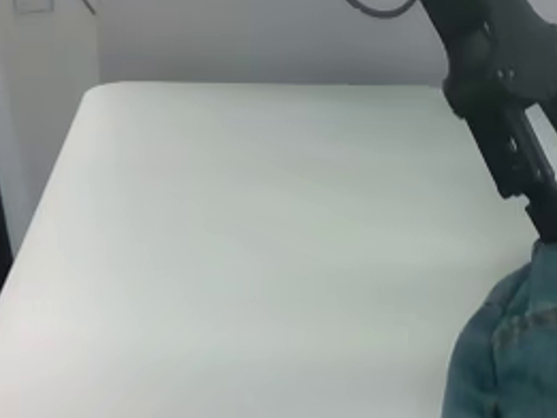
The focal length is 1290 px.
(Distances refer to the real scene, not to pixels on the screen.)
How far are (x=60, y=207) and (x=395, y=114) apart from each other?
0.235 m

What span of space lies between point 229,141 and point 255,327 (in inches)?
9.36

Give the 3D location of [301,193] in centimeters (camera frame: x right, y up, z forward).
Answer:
(1.2, 0.8, 66.0)

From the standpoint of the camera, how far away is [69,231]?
0.612 m

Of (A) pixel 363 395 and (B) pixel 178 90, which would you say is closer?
(A) pixel 363 395

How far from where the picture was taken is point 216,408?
0.455 m

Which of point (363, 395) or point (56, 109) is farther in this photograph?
point (56, 109)

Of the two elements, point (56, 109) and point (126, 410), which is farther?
point (56, 109)

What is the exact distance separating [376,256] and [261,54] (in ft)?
1.023

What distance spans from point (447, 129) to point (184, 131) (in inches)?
6.03

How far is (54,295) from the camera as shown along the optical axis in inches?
21.50

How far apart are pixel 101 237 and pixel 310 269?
104 millimetres

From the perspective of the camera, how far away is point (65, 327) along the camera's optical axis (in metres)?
0.518

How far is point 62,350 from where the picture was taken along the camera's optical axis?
0.499 metres

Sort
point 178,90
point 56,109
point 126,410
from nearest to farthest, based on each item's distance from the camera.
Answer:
point 126,410
point 178,90
point 56,109

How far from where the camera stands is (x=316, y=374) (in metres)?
0.479

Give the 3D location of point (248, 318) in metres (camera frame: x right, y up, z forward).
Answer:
(-0.012, -0.044, 0.523)

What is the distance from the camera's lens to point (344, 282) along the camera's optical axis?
1.823 feet

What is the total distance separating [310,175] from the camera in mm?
684

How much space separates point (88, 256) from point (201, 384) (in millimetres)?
133

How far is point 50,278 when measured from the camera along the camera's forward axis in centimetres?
56.3

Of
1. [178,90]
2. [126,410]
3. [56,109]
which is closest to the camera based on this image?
[126,410]

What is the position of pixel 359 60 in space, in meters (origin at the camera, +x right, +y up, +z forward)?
(0.054, 0.098, 0.858)
